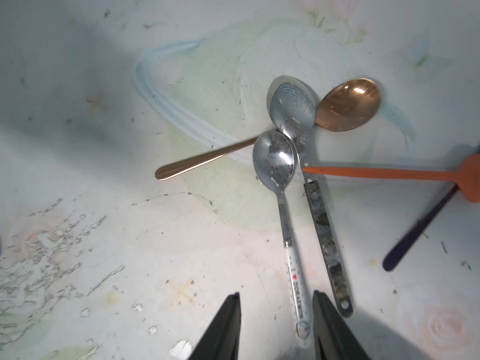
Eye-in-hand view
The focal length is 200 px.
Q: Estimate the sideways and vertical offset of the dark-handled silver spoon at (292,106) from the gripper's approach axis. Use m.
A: 0.021 m to the right / 0.063 m up
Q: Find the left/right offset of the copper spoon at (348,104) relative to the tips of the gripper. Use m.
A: 0.069 m to the right
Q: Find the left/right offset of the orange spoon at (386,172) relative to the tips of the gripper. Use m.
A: 0.105 m to the right
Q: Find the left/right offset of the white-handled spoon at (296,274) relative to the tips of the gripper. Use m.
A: 0.024 m to the right
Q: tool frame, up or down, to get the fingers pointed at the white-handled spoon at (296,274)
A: down
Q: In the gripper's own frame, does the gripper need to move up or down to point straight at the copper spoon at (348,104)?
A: up
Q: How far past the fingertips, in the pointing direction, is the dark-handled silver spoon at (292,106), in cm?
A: 13.9 cm
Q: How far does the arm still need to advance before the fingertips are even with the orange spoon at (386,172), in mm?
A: 107 mm
